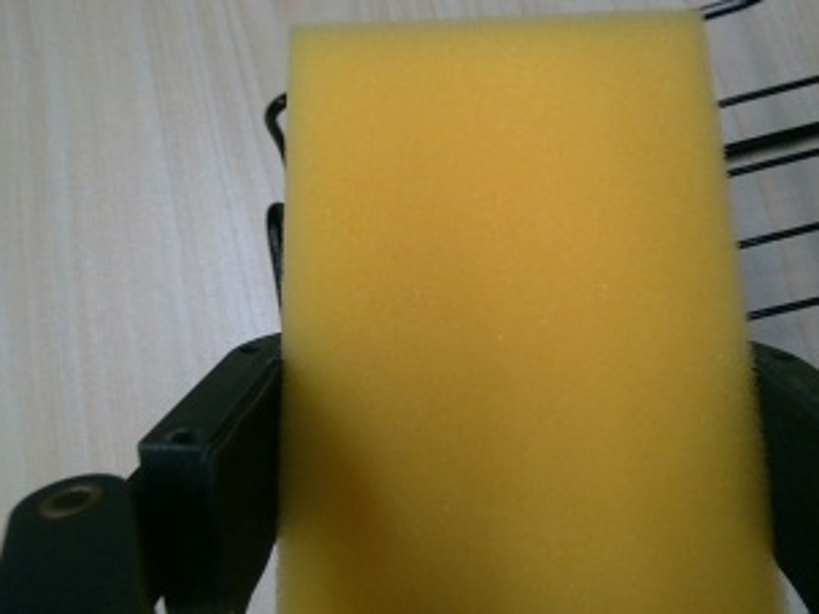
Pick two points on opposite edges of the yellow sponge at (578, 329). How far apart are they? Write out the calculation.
Physical size ≈ 6.4 cm
Opposite edges: (285, 329), (744, 329)
Size in the image = 744 − 285 = 459 px
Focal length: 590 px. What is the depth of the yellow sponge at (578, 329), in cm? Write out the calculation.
Distance from the camera = focal length × physical size ÷ size in the image = 590 × 6.4 ÷ 459 = 8.2 cm
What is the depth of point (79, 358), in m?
0.195
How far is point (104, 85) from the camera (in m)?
0.212
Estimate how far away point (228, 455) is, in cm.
6.6
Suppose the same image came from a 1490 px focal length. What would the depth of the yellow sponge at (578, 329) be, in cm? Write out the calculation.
Distance from the camera = focal length × physical size ÷ size in the image = 1490 × 6.4 ÷ 459 = 20.8 cm
